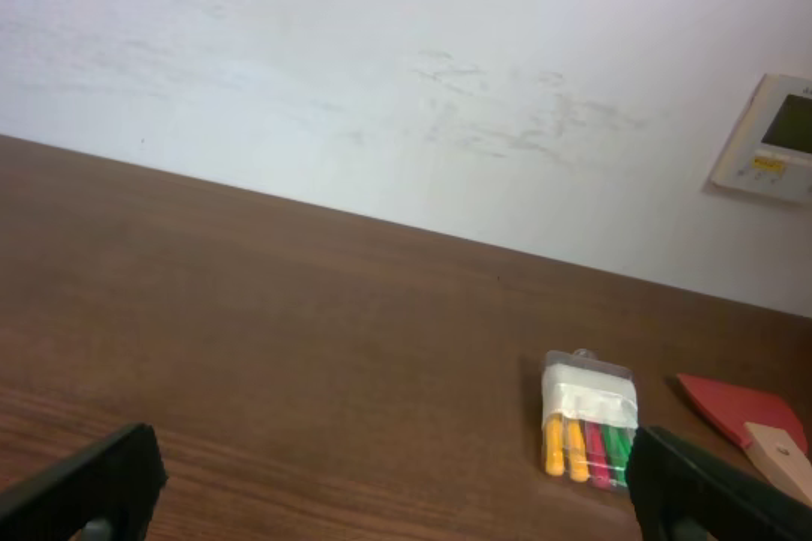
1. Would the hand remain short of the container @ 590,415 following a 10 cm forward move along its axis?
Yes.
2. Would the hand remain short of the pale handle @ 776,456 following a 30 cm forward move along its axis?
No.
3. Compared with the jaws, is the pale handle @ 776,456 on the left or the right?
Looks like right.
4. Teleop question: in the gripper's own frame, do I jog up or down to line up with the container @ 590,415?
Go down.
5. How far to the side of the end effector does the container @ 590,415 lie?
It comes to 13.6 cm right.
